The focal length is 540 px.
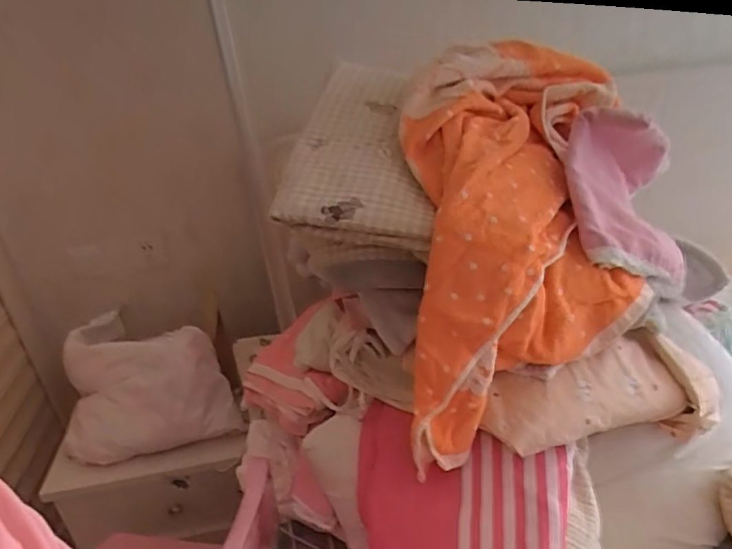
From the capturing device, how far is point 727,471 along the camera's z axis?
71.2 cm

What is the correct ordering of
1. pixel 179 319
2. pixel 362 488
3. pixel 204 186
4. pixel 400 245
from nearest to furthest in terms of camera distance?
pixel 400 245, pixel 362 488, pixel 204 186, pixel 179 319

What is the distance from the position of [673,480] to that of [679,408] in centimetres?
10.3

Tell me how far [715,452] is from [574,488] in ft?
0.74

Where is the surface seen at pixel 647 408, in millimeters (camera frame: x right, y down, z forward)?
(366, 174, 699)

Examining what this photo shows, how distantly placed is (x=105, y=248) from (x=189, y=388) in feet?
1.49

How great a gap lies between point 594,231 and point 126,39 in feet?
3.10

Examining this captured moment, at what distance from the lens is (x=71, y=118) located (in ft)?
3.83

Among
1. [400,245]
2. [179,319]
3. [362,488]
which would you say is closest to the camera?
[400,245]

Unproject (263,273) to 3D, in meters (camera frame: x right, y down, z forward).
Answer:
(-0.238, -0.002, 1.251)

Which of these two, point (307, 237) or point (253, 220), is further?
point (253, 220)

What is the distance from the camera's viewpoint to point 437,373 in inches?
26.65

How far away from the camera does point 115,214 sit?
127.2 centimetres

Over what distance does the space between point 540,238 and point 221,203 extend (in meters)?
0.74

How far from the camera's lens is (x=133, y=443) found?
1089 millimetres

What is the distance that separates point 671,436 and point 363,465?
1.437 feet

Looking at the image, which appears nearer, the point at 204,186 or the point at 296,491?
the point at 296,491

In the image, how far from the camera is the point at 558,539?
2.074ft

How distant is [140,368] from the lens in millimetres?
1086

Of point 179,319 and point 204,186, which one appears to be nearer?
point 204,186

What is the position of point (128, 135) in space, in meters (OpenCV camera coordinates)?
(-0.525, -0.309, 1.188)

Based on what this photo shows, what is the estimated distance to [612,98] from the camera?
32.58 inches

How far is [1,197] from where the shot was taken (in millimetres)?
1195
